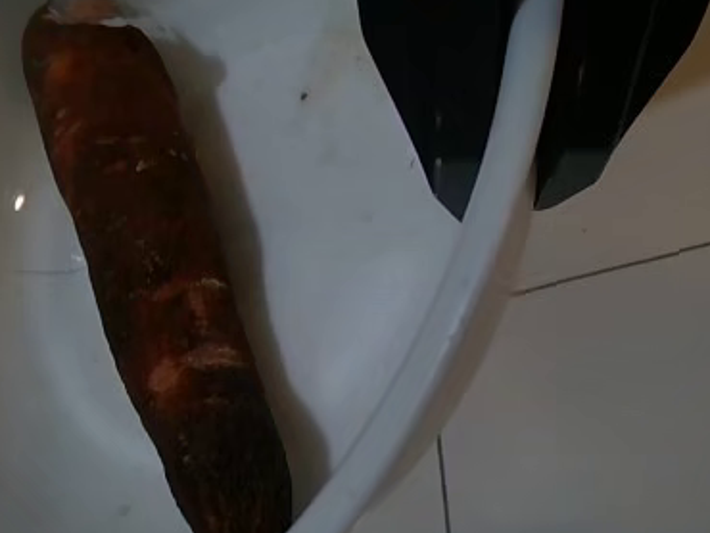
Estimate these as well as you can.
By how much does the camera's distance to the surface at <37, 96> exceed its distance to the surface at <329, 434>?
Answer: 3.4 cm
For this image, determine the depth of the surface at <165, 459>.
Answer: 11.9 cm
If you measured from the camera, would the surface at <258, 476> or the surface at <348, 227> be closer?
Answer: The surface at <258, 476>
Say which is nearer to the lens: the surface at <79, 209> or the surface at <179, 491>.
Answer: The surface at <179, 491>
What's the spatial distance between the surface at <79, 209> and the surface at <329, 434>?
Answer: 6.2 cm
